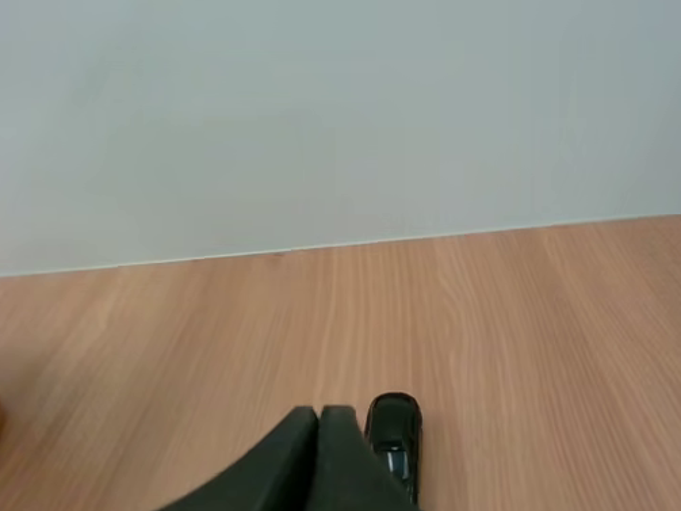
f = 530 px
### Straight-line distance, point [635, 213] to point [99, 465], in cm? Round it.
42

### How far away does point [179, 262] sit from the point where this was shot, in cm? Round it.
46

### Which is closest to the camera between point [99, 465] and point [557, 240]?
point [99, 465]

### How much farther than point [349, 485] is point [635, 213] from the camera, in cm? Round it.
34

### Looking at this photo, what's the depth of point [550, 194], in cm? Round it.
41

### Estimate the camera's range to point [678, 197]. In cm, please. Round it.
40

